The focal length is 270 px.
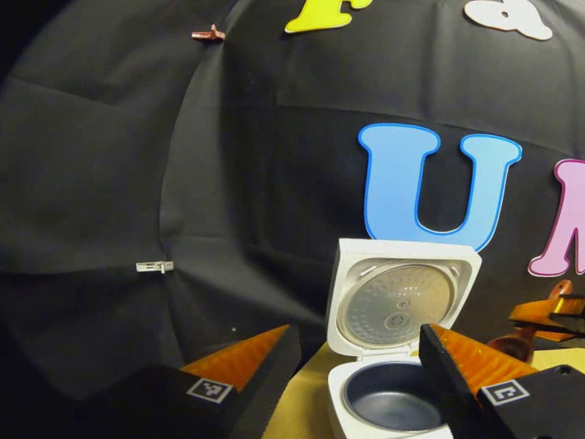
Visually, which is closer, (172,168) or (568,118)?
(568,118)

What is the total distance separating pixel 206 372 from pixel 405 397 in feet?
1.611

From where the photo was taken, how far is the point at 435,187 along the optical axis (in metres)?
0.445

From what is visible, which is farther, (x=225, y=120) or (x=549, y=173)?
(x=225, y=120)

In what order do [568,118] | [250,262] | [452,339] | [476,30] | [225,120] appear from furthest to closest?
[250,262]
[225,120]
[476,30]
[568,118]
[452,339]

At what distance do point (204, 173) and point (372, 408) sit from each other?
2.300 feet

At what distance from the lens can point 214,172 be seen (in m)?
0.657

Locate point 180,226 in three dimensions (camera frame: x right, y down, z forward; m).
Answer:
(-0.293, 0.022, 0.637)

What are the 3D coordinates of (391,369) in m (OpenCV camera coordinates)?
(0.155, 0.311, 0.377)

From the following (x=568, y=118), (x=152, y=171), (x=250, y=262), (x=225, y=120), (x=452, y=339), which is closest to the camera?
(x=452, y=339)

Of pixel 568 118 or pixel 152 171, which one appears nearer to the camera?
pixel 568 118

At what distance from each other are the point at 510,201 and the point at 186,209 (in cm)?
73.9

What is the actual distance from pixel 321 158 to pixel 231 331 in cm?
61.4

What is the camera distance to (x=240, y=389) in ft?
0.266

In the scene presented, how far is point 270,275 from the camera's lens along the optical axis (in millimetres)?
697

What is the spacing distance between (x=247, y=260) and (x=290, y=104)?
459 mm

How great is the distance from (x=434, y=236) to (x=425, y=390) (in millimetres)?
362

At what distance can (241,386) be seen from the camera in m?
0.083

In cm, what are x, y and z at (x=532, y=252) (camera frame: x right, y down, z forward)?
(48.8, 9.0, 37.5)

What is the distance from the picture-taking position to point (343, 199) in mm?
542

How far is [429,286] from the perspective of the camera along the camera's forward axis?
0.349m

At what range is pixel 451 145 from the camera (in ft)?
1.344

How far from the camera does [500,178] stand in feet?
1.225
